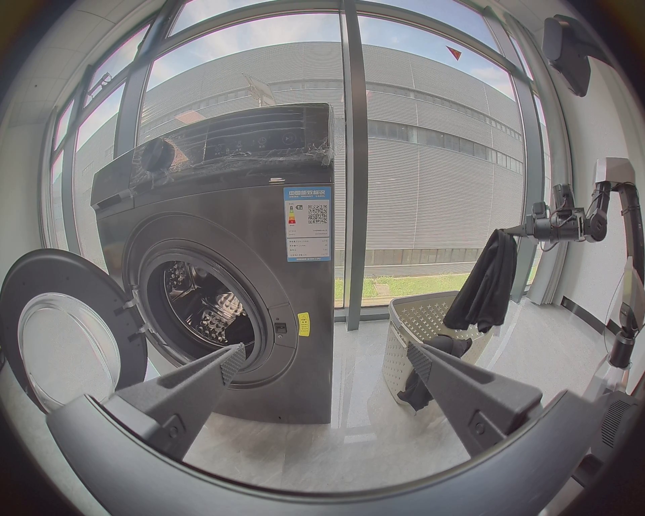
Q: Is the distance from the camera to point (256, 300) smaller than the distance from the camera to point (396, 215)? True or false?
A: True.
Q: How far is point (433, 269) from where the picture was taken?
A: 39.7 inches.
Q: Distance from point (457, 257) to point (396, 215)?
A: 21.8 inches.
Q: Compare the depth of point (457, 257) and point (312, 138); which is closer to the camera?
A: Point (312, 138).
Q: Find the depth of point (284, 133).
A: 7.9 inches.
